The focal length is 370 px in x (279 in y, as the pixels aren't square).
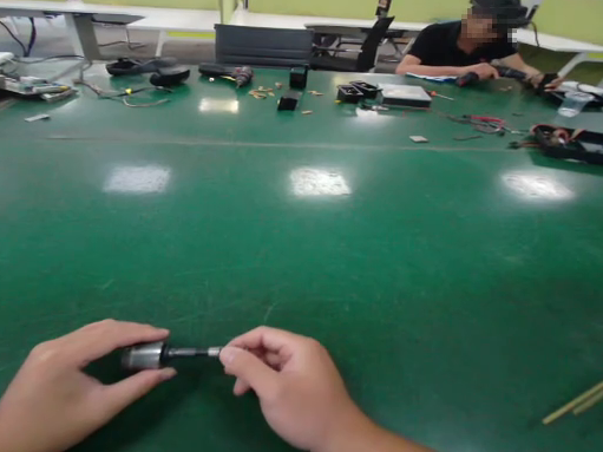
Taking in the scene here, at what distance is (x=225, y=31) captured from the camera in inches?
52.11

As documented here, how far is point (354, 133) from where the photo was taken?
0.885 m

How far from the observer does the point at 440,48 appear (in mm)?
1487

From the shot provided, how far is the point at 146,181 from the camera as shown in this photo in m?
0.636

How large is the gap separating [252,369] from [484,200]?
0.563 m

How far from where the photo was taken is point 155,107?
3.078 ft

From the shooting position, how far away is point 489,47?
1.441 metres

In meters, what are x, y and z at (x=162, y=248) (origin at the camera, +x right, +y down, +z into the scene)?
(-0.193, 0.037, 0.516)

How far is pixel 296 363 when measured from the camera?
1.100ft

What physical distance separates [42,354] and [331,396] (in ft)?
0.720

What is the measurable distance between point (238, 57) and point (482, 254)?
137.6cm

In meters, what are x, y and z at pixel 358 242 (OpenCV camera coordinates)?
(0.083, 0.025, 0.565)

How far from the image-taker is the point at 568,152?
88.1 centimetres

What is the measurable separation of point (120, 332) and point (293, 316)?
0.628 ft

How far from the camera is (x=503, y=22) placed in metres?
1.205

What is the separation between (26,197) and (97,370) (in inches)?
15.35

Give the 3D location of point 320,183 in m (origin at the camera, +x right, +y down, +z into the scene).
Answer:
(0.035, -0.110, 0.683)

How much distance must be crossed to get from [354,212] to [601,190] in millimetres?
533
